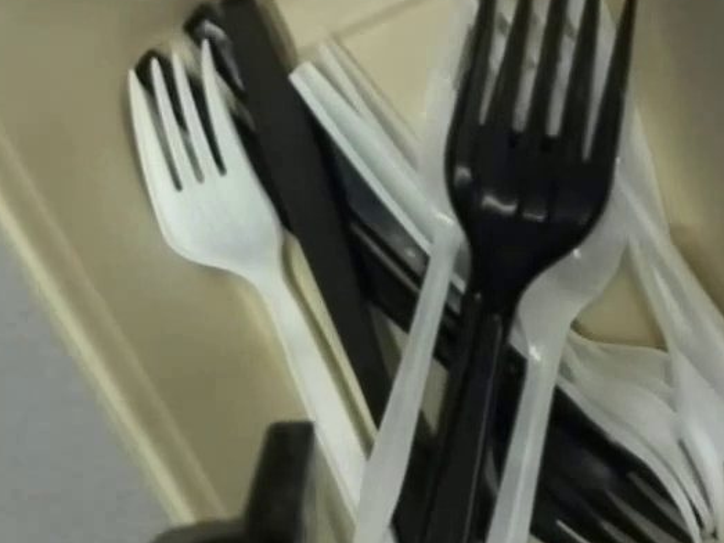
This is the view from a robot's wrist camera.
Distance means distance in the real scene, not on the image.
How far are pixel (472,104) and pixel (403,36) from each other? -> 1.2 inches
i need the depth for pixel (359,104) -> 8.8 inches
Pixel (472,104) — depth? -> 8.0 inches
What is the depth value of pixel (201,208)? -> 9.0 inches
